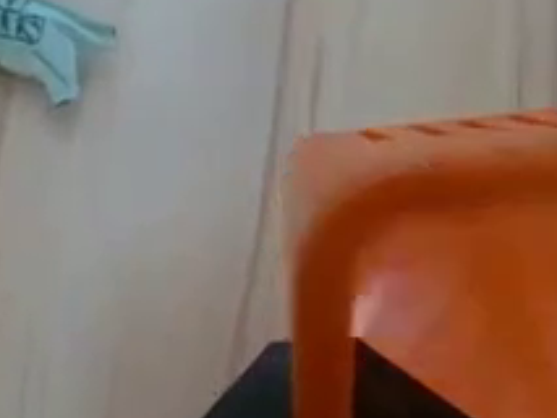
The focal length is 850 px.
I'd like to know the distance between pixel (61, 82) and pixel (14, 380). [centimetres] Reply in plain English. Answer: Close to 6.5 cm.
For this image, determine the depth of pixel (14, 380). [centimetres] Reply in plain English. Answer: Maybe 17.7 cm.
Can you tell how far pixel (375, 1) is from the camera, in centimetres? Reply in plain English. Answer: About 21.5 cm from the camera.
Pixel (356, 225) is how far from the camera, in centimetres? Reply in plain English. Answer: Pixel (356, 225) sits about 7.5 cm away.
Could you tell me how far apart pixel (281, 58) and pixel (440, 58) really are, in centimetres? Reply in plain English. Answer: Roughly 4.0 cm in a straight line.
